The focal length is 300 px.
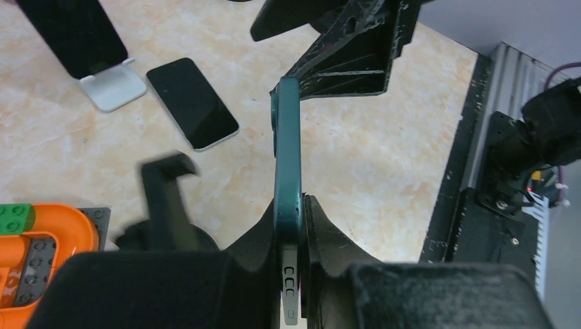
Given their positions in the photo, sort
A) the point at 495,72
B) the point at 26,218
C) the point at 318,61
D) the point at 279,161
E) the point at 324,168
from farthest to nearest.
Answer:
1. the point at 495,72
2. the point at 324,168
3. the point at 26,218
4. the point at 318,61
5. the point at 279,161

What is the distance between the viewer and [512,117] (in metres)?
0.532

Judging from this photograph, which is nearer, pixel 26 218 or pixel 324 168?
pixel 26 218

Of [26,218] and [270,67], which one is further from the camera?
[270,67]

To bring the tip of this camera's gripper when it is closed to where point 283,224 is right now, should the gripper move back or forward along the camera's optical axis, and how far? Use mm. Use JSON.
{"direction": "back", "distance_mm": 67}

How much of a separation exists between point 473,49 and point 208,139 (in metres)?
0.625

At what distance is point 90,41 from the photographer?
337mm

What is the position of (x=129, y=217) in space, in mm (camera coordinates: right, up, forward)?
(-188, -60, 334)

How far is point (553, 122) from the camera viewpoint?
0.362 m

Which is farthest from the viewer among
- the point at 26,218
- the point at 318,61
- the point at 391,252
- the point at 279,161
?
the point at 391,252

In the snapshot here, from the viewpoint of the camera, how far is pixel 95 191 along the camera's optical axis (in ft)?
1.113

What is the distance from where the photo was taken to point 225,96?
43.4cm

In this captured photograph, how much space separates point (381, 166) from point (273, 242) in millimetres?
370

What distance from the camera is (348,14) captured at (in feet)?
0.532

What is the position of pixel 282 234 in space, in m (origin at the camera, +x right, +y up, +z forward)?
(-0.004, -0.020, 0.085)

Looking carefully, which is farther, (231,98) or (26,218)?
(231,98)

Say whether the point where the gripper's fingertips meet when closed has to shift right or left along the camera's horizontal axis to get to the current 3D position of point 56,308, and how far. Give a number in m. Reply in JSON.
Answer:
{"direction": "left", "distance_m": 0.024}

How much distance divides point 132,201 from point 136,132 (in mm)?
95

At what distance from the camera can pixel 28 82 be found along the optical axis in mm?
382

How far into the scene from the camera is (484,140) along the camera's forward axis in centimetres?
48.6

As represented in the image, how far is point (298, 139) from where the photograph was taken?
94 millimetres

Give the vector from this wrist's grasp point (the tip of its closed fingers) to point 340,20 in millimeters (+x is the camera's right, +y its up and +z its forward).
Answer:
(26, 101, 17)

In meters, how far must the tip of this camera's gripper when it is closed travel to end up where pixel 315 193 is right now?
0.246

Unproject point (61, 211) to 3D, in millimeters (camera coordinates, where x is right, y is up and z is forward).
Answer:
(-241, -48, 301)

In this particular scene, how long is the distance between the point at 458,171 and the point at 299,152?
0.452 metres
